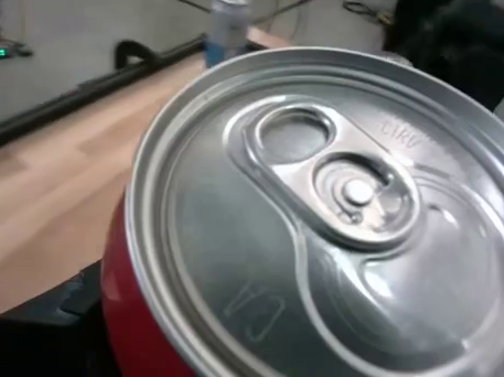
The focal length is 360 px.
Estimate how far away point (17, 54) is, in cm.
225.6
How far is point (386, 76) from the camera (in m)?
0.087
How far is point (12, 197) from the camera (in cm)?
35.6
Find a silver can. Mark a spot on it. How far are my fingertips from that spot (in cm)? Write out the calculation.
Where the fingertips would meet: at (273, 244), depth ~ 11.0 cm
Silver can: at (231, 12), depth ~ 52.3 cm
Ahead = object depth - fingertip depth = 52.3 - 11.0 = 41.3 cm
Right of the fingertips ~ -2.4 cm
Down from the fingertips ~ -26.9 cm
Straight-line distance = sqrt(ahead**2 + right**2 + down**2) = sqrt(41.3**2 + (-2.4)**2 + (-26.9)**2) = 49.3 cm
